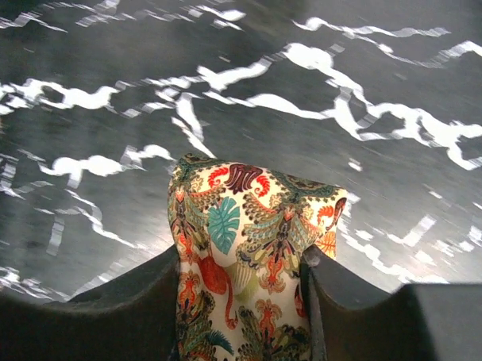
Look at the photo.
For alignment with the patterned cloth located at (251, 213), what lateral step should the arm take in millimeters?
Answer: right: 4 mm
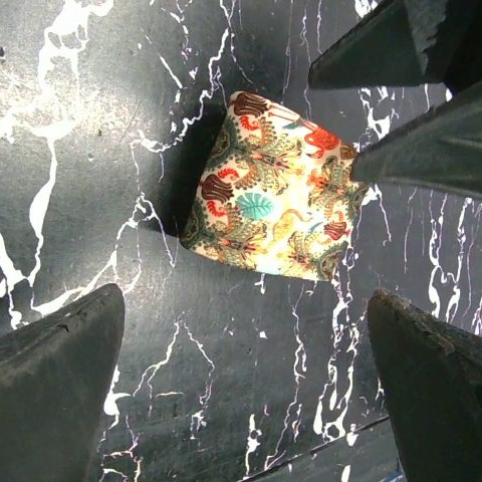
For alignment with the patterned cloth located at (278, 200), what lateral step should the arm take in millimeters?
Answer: right: 14 mm
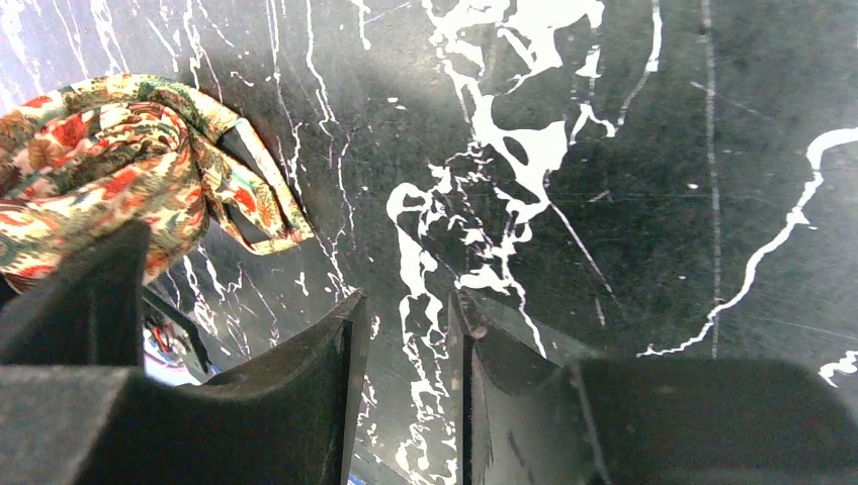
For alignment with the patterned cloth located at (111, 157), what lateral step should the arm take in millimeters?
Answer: left: 121 mm
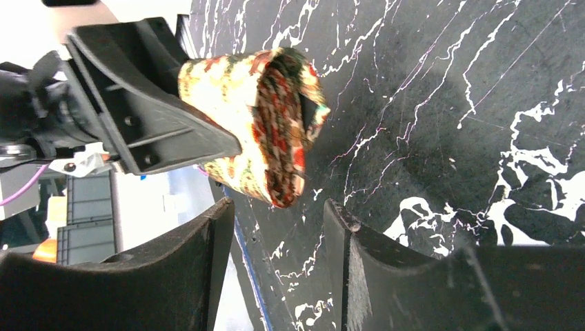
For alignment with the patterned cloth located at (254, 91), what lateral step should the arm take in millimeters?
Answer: left: 11 mm
